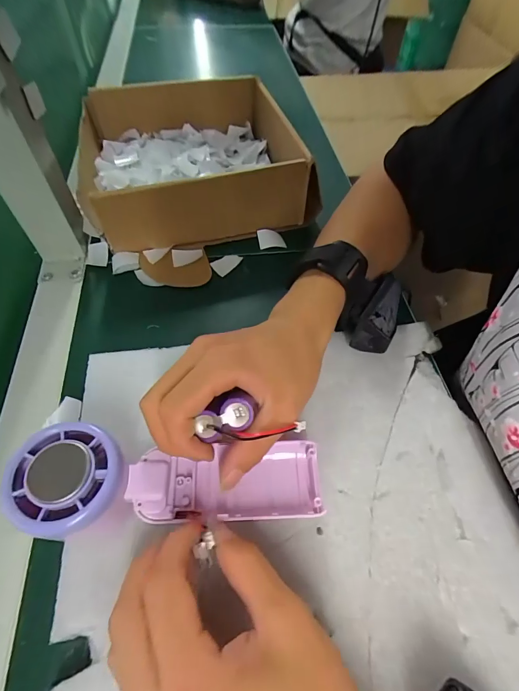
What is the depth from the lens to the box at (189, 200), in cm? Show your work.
Opposite edges: (78, 164), (313, 164)
Real span across the view ≈ 26.4 cm
Span in pixels = 313 - 78 = 235 px
Focal length ≈ 350 px
Distance = focal length × real span / span in pixels = 350 × 26.4 / 235 = 39.3 cm
